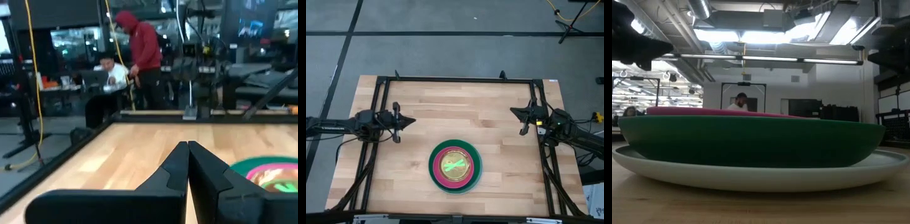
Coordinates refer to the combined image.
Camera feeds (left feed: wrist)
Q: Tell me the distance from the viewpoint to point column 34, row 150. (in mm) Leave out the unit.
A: 2707
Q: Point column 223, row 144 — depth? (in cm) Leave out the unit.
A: 56.1
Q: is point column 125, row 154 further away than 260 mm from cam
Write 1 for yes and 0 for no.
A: 1
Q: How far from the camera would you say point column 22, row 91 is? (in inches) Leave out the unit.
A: 88.7
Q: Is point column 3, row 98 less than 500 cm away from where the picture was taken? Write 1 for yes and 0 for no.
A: 1
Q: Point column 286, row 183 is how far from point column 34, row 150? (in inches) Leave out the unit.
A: 116.0
